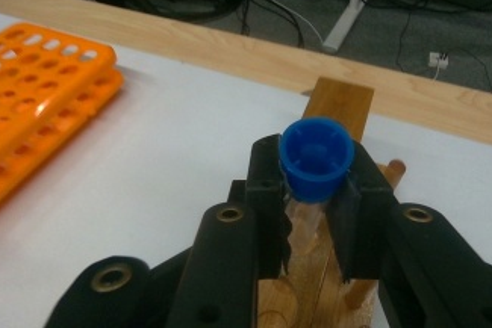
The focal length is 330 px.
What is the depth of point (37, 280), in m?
0.213
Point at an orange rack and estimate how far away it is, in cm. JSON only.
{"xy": [37, 79], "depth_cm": 27.1}
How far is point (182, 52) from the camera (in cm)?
40.3
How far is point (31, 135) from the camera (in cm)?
24.4
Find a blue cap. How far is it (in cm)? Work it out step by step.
Location: (315, 147)
Edges: (317, 118), (317, 201)
Size in the image = 201 − 118 = 83 px
Real size ≈ 2.2 cm
Depth = focal length × real size / size in the image = 330 × 2.2 / 83 = 8.7 cm
